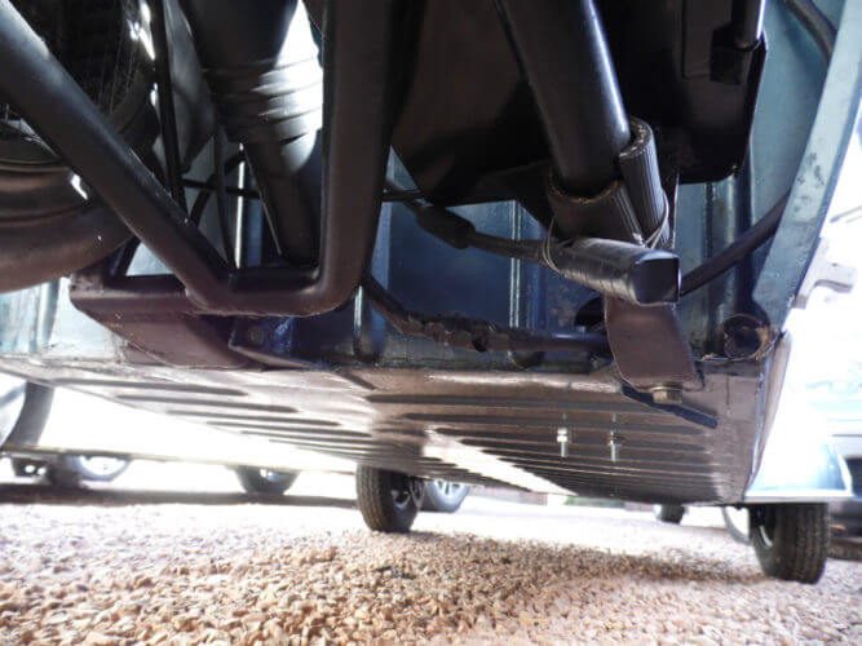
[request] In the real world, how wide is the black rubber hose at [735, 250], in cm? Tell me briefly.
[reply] Something like 3 centimeters.
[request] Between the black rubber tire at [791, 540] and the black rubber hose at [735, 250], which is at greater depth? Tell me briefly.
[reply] The black rubber tire, by depth.
